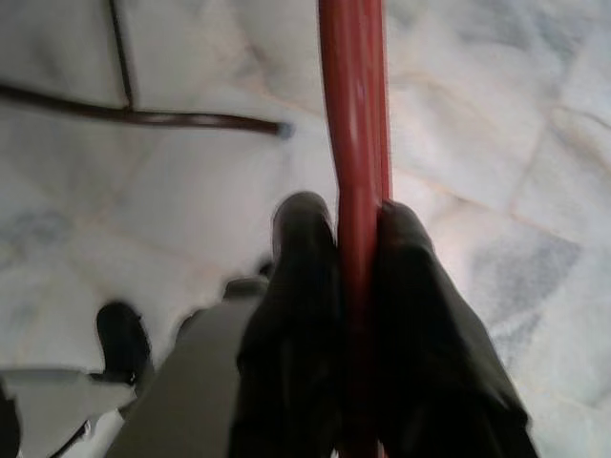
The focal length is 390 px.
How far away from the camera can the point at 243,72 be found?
1.901 ft

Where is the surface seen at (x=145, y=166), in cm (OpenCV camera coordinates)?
(-24.6, -8.5, 57.6)

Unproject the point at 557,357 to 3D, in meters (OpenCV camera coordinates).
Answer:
(0.393, 0.214, 0.605)

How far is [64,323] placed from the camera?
581 millimetres

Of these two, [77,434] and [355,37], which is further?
[77,434]

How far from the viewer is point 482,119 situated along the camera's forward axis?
0.599 metres

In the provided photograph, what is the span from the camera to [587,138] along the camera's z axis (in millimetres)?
607

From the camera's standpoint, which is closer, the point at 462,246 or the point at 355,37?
the point at 355,37

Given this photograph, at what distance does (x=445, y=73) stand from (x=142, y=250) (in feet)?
1.764

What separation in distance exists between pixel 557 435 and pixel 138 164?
0.774 meters

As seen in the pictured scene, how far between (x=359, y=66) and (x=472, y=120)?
0.597 metres

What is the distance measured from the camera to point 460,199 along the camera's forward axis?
0.601 m

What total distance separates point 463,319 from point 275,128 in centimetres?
54.8

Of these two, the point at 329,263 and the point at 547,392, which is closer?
the point at 329,263

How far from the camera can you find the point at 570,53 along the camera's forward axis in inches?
23.62

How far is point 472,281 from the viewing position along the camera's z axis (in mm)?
604

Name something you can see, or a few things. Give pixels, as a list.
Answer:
- red hanger [354,123]

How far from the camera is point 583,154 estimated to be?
1.994 ft
